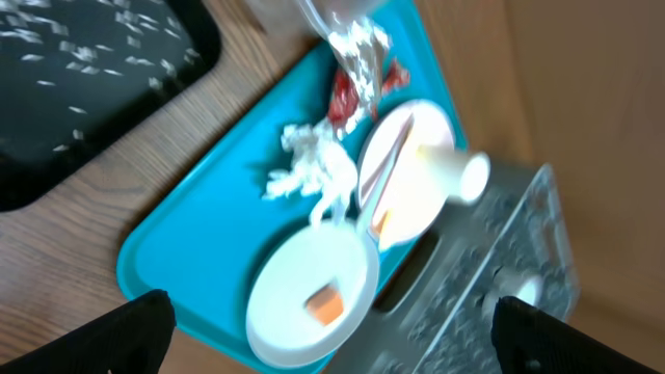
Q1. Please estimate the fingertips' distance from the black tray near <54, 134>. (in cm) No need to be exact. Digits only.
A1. 24

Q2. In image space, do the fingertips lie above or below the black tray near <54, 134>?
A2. below

